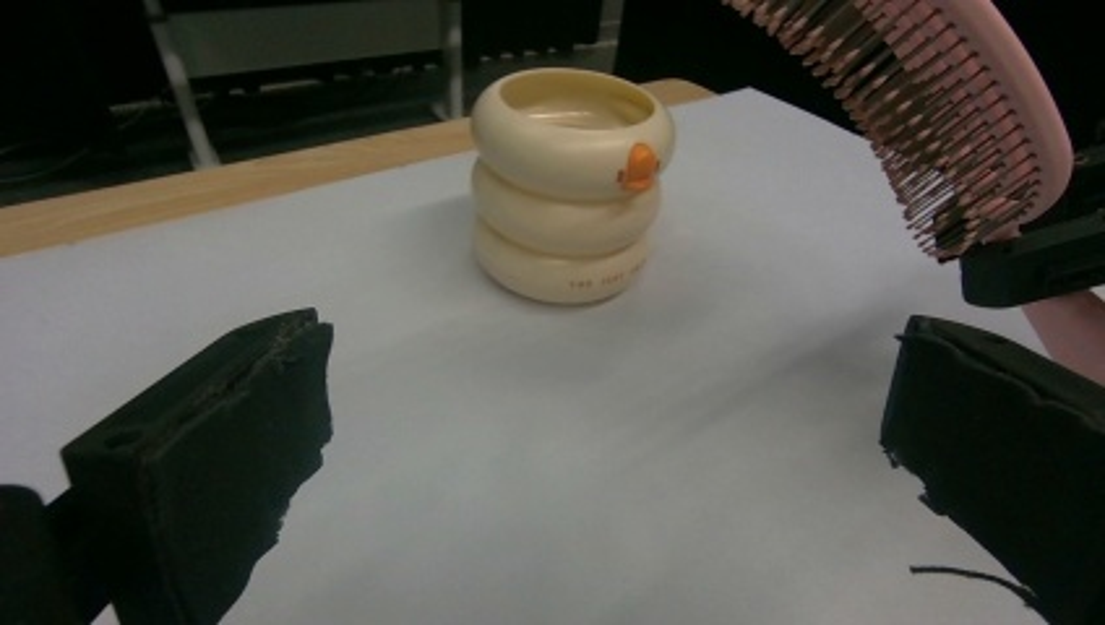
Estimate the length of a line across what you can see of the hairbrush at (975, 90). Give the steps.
Actual size ~ 4.6 cm
Edges: (883, 164), (1026, 50)
Apparent size = sqrt((1026 - 883)**2 + (164 - 50)**2) = 183 px
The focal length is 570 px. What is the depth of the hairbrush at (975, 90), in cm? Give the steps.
Distance from the camera = focal length * actual size / apparent size = 570 * 4.6 / 183 = 14.3 cm
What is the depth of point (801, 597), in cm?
20.3
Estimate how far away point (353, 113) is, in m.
1.876
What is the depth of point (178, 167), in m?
1.523
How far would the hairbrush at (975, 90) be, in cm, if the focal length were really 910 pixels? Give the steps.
Distance from the camera = focal length * actual size / apparent size = 910 * 4.6 / 183 = 22.9 cm
